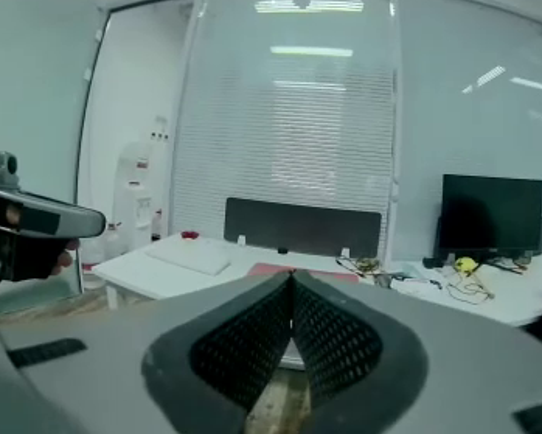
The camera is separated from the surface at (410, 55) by 92.3 centimetres.
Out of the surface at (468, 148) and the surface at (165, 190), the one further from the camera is the surface at (165, 190).
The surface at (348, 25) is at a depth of 96.3 centimetres.
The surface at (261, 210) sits 120.7 centimetres from the camera.
